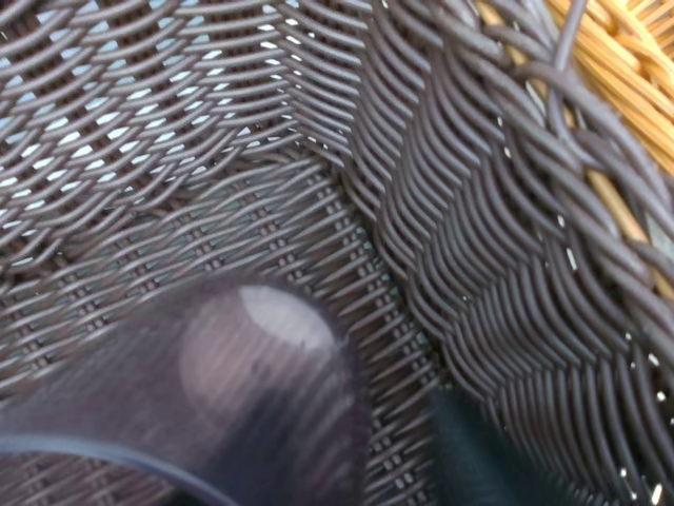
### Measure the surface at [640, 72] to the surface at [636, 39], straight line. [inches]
Around 0.3 in, point to point.

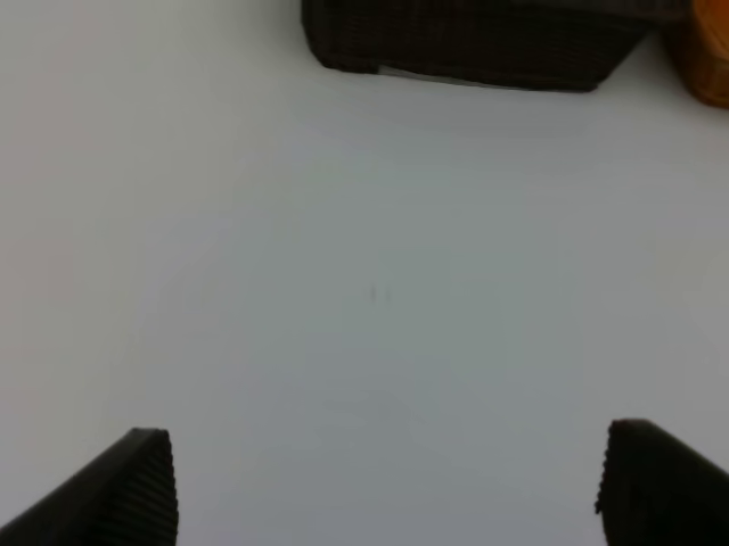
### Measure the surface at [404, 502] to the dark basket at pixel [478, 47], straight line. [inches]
Around 12.7 in, point to point.

